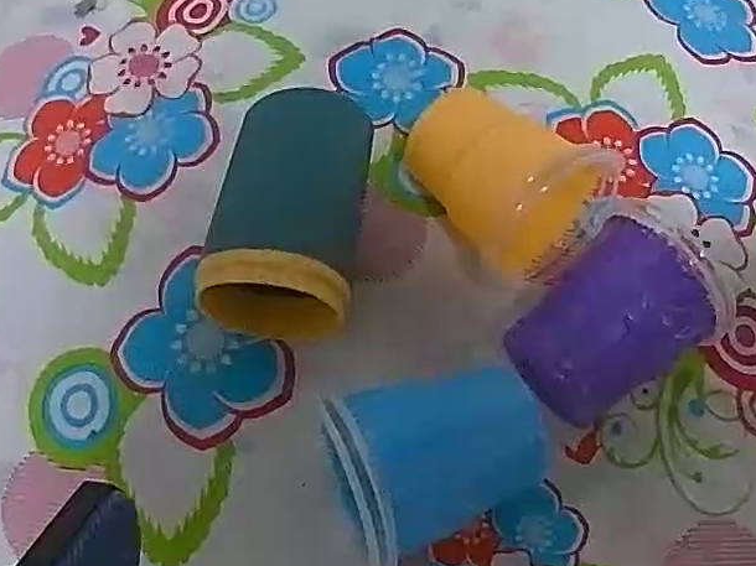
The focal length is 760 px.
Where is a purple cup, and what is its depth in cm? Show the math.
Location: (617, 316)
Opposite edges: (558, 272), (666, 369)
Apparent size = √((666 − 558)² + (369 − 272)²) = 145 px
Real size ≈ 6.1 cm
Distance from the camera = focal length × real size ÷ apparent size = 760 × 6.1 ÷ 145 = 32.0 cm
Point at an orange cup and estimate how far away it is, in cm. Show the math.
Location: (514, 187)
Opposite edges: (468, 245), (531, 119)
Apparent size = √((531 − 468)² + (245 − 119)²) = 141 px
Real size ≈ 6.2 cm
Distance from the camera = focal length × real size ÷ apparent size = 760 × 6.2 ÷ 141 = 33.4 cm
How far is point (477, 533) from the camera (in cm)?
30.7
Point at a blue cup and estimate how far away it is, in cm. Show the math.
Location: (425, 456)
Opposite edges: (420, 380), (459, 530)
Apparent size = √((459 − 420)² + (530 − 380)²) = 155 px
Real size ≈ 5.7 cm
Distance from the camera = focal length × real size ÷ apparent size = 760 × 5.7 ÷ 155 = 27.9 cm
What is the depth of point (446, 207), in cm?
34.6
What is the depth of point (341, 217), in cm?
32.0
